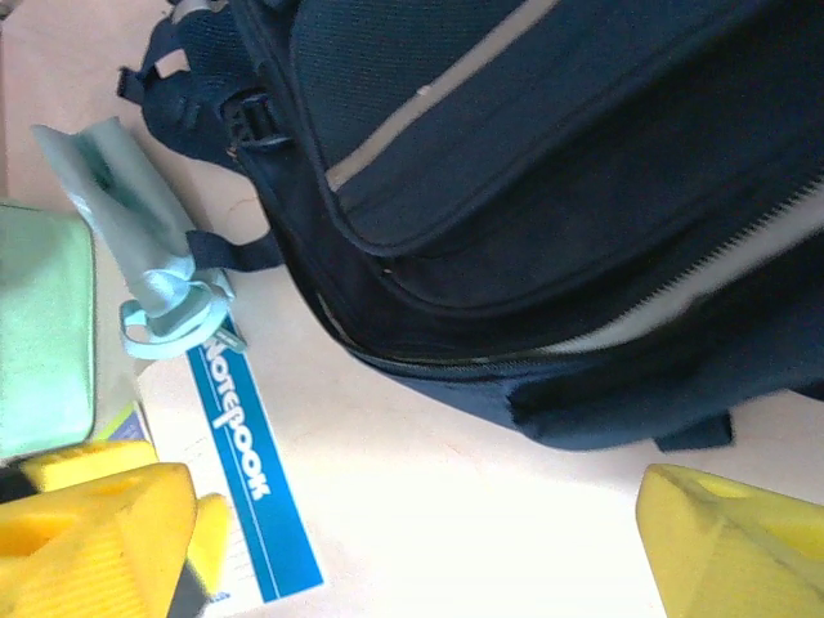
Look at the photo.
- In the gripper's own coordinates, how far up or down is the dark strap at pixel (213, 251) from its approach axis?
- 0.032 m down
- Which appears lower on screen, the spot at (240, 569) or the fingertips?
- The spot at (240, 569)
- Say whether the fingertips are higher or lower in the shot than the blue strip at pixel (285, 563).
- Higher
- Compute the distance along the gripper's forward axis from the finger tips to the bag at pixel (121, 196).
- 0.290 m
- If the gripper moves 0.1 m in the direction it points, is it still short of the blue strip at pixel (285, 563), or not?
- Yes
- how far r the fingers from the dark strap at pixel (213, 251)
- 0.245 m
